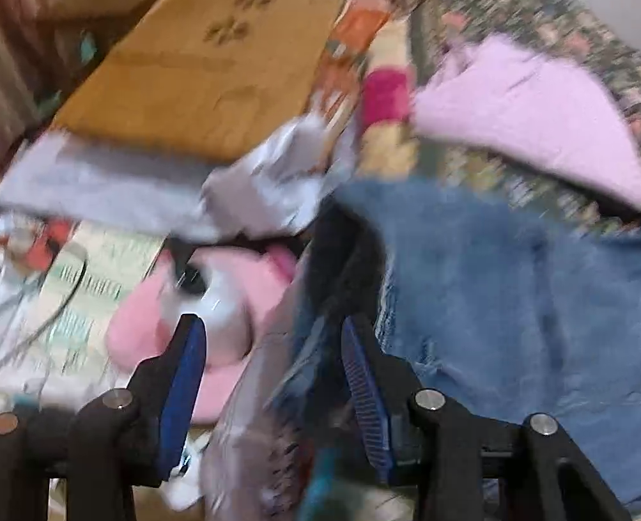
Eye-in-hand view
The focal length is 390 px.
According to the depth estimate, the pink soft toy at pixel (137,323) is 35.9 cm from the camera.
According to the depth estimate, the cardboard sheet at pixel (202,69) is 48.0 cm from the camera.
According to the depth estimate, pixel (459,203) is 21.6 cm from the camera.
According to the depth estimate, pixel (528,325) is 19.1 cm from the camera.
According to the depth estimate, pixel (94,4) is 71.0 cm from the camera.
